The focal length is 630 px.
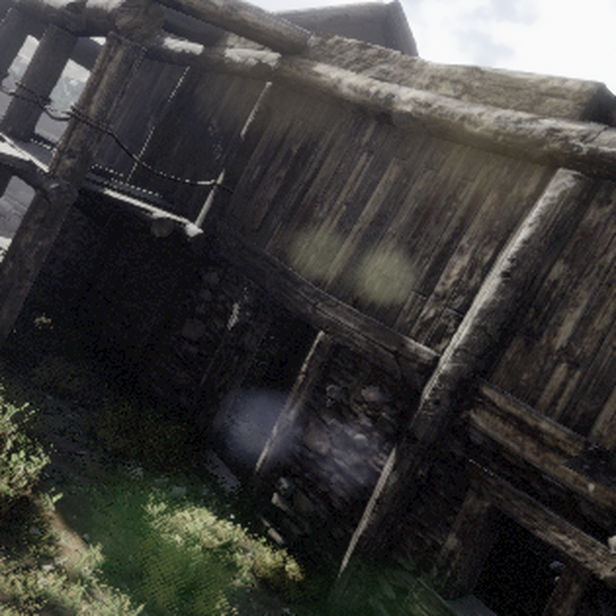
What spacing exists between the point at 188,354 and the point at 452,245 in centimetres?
399

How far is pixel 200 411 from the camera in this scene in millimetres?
8033

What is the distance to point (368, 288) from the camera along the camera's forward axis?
684 cm

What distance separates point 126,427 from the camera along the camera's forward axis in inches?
284

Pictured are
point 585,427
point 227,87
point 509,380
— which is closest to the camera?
point 585,427

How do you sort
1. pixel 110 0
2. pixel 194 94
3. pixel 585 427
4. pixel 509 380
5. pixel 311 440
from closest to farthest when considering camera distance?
pixel 585 427 < pixel 509 380 < pixel 311 440 < pixel 110 0 < pixel 194 94

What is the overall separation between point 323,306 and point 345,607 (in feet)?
10.4

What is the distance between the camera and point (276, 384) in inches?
436

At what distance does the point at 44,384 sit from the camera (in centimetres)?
798

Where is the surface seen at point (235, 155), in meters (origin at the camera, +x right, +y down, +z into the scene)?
(-1.00, -2.12, 8.98)

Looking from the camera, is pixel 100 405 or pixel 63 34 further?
pixel 63 34

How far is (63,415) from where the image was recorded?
24.4 feet

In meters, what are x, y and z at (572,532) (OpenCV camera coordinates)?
(2.04, 1.74, 4.66)

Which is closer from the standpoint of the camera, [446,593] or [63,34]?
[446,593]

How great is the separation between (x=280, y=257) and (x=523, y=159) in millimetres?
3161

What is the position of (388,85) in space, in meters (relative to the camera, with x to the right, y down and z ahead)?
(0.97, -2.63, 7.54)

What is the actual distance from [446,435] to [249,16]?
586 centimetres

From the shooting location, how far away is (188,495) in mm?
6794

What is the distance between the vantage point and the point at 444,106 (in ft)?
22.2

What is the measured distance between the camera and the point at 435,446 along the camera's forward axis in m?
5.64

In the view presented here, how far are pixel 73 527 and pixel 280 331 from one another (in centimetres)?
1253

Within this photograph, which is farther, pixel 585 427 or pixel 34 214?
pixel 34 214

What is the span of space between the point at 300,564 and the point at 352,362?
7.07 feet
